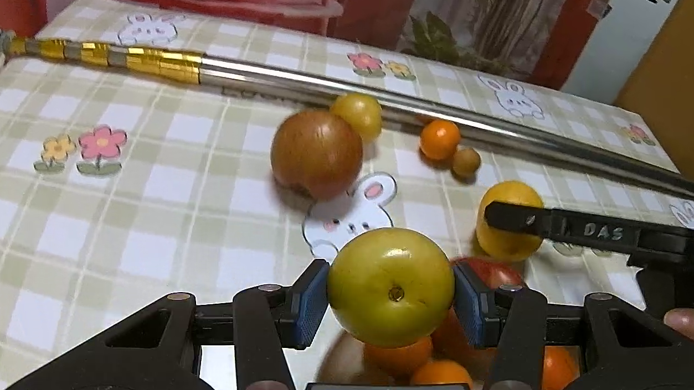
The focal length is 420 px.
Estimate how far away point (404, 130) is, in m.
0.395
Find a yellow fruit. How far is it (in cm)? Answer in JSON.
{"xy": [361, 110], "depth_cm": 33.1}
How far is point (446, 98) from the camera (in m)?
0.466
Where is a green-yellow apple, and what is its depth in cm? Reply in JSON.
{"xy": [391, 282], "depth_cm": 12.6}
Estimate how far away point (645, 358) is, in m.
0.061
